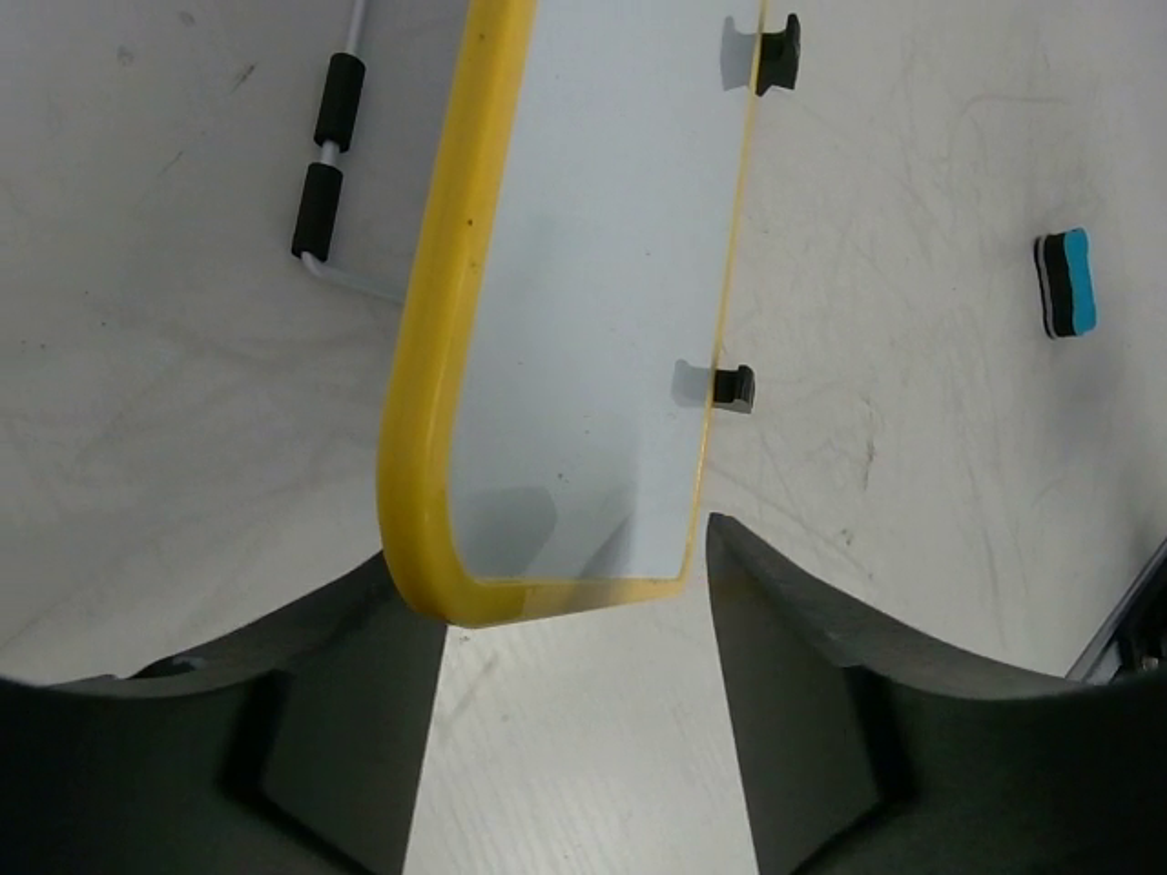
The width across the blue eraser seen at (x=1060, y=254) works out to 3 centimeters.
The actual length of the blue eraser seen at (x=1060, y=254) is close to 7 centimeters.
